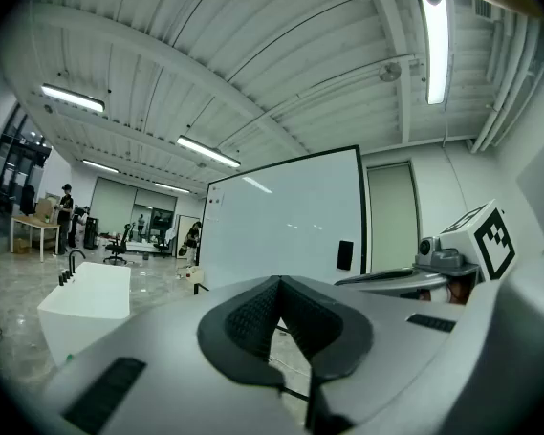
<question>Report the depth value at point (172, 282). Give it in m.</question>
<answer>2.96</answer>
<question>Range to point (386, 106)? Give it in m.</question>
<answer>1.27</answer>
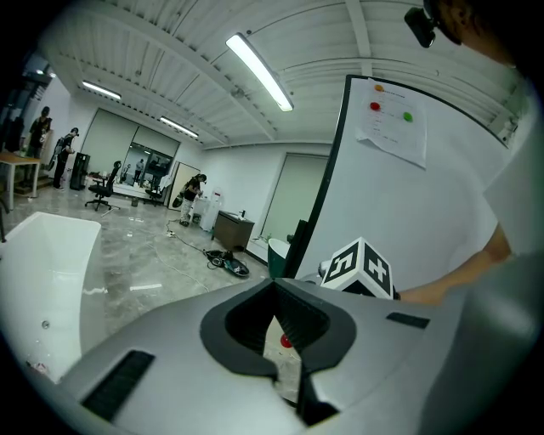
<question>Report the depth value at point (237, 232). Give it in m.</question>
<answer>2.73</answer>
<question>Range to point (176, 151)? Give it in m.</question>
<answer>4.12</answer>
